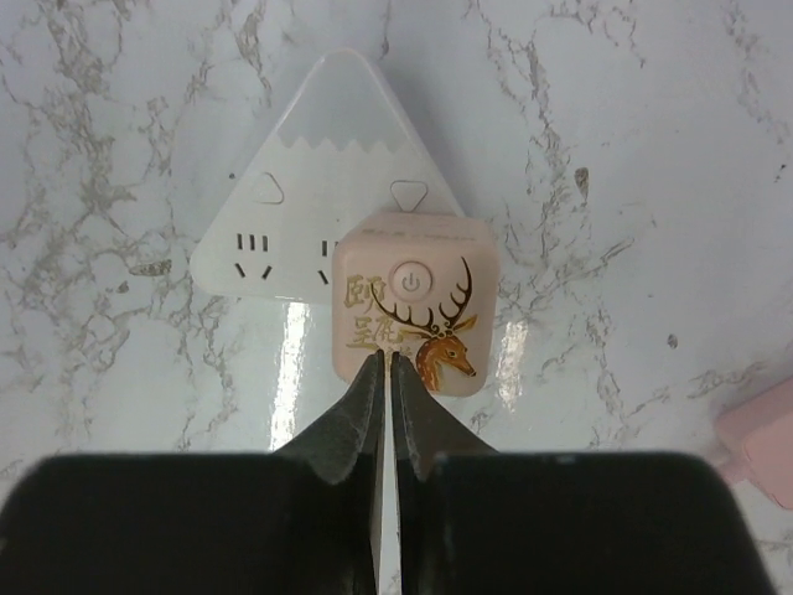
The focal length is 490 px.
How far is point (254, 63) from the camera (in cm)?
25.6
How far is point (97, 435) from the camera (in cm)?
29.1
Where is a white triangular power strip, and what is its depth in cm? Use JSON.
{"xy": [345, 158], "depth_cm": 21.5}
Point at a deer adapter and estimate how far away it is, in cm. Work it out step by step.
Location: (414, 275)
Edges: (332, 291), (493, 310)
Size in the image = √((493 - 332)² + (310 - 291)²) = 162 px
True size ≈ 5.5 cm
Depth = focal length · true size / size in the image = 490 · 5.5 / 162 = 16.6 cm
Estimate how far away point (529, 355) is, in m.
0.257
